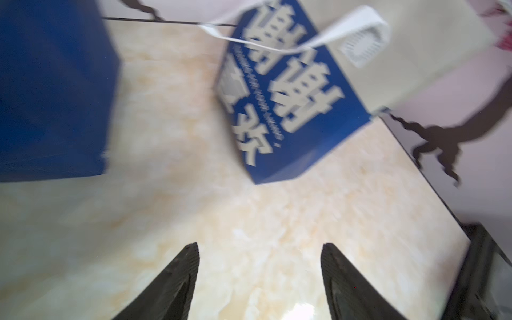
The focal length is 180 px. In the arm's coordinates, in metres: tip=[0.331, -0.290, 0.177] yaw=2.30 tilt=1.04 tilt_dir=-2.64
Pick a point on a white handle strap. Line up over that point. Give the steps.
White handle strap: at (363, 20)
Going straight down, the gripper lands at: (211, 261)
Offset right in the picture ≈ 0.060 m
Offset up in the picture ≈ 0.144 m
Picture right, in the arm's axes = (cos(yaw), sin(yaw)) = (cos(2.30), sin(2.30)) = (-0.666, 0.746)
Picture up, in the arm's axes = (-sin(yaw), cos(yaw)) = (-0.746, -0.666)
Move = offset right × picture right + offset up × picture up = 0.060 × (-0.666, 0.746) + 0.144 × (-0.746, -0.666) = (-0.147, -0.051) m
Target = tip + move = (0.331, -0.290) + (-0.147, -0.051) = (0.184, -0.341) m
Length of the move = √((-0.147)² + (-0.051)²) = 0.156 m
Lined up before the move (within 0.02 m)? 0.156 ≥ 0.02, so no
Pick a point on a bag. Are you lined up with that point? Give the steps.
Bag: at (299, 96)
Going straight down, the gripper lands at: (211, 261)
Offset right in the picture ≈ 0.052 m
Offset up in the picture ≈ 0.140 m
Picture right, in the arm's axes = (cos(yaw), sin(yaw)) = (cos(2.30), sin(2.30)) = (-0.666, 0.746)
Picture up, in the arm's axes = (-sin(yaw), cos(yaw)) = (-0.746, -0.666)
Move = offset right × picture right + offset up × picture up = 0.052 × (-0.666, 0.746) + 0.140 × (-0.746, -0.666) = (-0.139, -0.054) m
Target = tip + move = (0.331, -0.290) + (-0.139, -0.054) = (0.192, -0.344) m
Length of the move = √((-0.139)² + (-0.054)²) = 0.149 m
Lined up (within 0.02 m)? 0.149 ≥ 0.02, so no
